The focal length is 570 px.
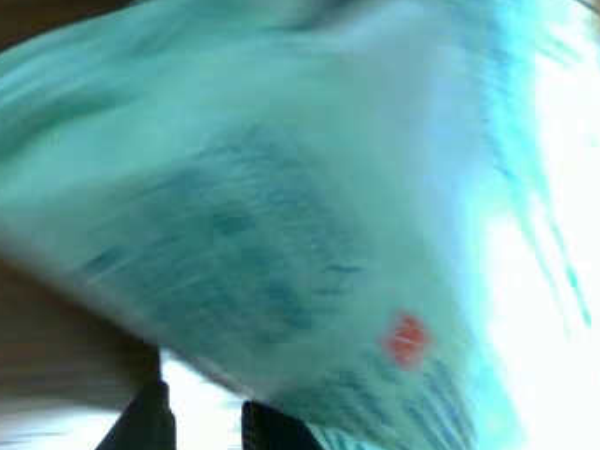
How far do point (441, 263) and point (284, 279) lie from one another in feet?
0.082

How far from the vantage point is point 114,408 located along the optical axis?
9.5 centimetres

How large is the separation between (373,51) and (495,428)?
0.067 metres

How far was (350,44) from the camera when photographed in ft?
0.270

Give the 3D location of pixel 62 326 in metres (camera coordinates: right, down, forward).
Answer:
(-0.038, 0.016, 0.086)

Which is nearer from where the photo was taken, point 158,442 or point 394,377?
point 158,442

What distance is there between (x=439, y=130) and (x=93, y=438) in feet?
0.252

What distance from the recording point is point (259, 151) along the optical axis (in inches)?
3.16

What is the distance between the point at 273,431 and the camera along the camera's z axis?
7.4 cm

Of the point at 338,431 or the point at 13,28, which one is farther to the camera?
the point at 338,431

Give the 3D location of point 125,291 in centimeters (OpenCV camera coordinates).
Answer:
(-2.6, 1.0, 8.3)

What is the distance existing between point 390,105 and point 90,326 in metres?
0.058

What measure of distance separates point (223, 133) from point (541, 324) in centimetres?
6.5

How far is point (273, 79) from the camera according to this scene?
79mm

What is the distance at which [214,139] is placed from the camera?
0.078 m

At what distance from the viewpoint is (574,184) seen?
103mm

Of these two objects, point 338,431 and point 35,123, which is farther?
point 338,431

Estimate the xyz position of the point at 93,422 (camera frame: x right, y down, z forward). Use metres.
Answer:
(-0.036, 0.034, 0.094)

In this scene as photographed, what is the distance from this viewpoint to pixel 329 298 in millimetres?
88

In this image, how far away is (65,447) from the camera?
9.4 centimetres

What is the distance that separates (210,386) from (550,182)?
66 millimetres
